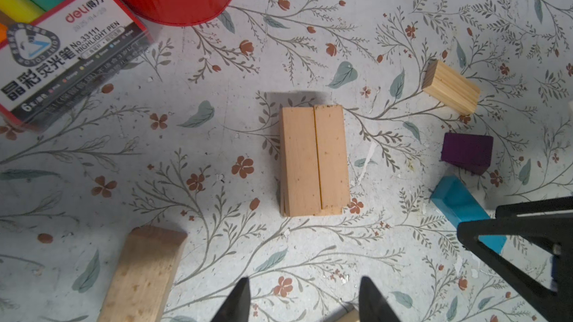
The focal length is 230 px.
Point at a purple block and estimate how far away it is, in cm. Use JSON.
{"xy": [466, 149], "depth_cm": 23.6}
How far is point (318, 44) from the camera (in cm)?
21.6
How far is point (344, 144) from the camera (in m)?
0.184
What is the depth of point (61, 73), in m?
0.144
